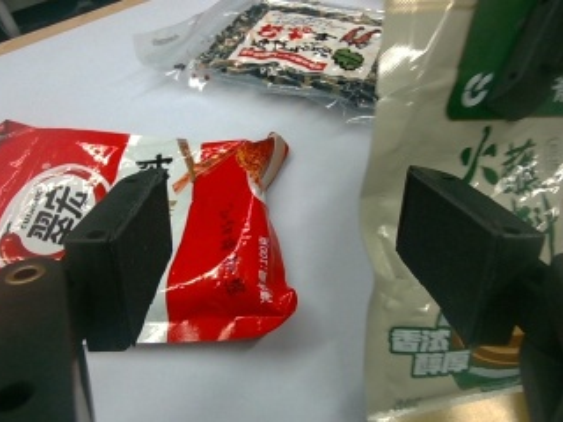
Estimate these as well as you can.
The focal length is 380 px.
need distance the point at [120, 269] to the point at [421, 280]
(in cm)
~7.4 cm
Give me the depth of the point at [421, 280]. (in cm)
~10.1 cm
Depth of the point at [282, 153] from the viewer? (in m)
~0.259 m
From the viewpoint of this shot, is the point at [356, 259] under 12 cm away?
No
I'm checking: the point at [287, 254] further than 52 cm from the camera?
No
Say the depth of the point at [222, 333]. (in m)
~0.178 m
